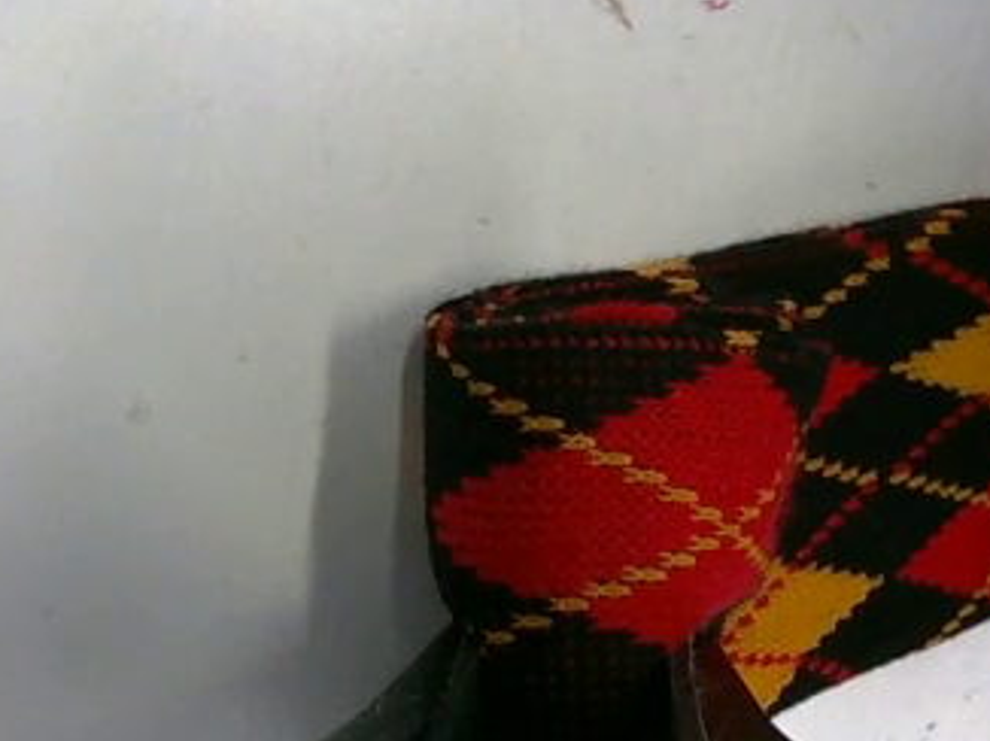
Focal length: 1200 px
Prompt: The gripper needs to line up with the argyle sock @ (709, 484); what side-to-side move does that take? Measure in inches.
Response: right: 0.6 in

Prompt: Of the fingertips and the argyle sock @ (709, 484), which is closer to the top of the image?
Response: the argyle sock @ (709, 484)

